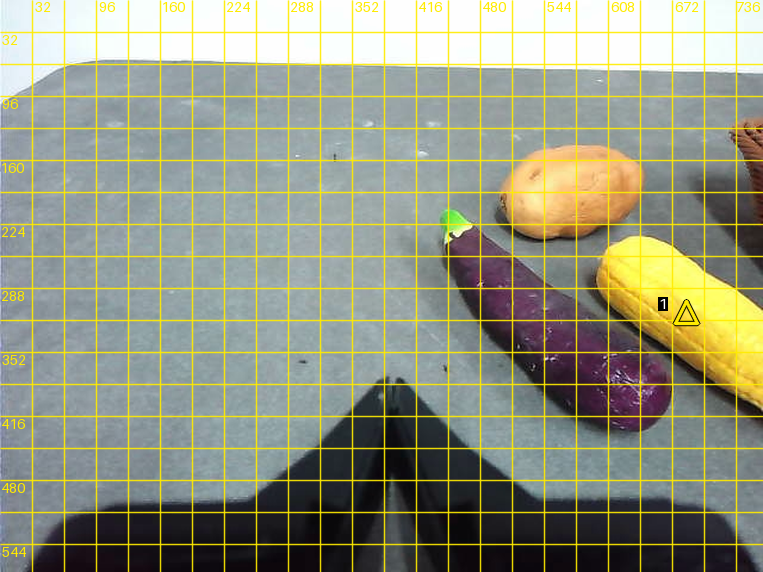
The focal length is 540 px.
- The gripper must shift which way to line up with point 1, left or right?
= right
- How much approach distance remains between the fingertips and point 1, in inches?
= 5.1
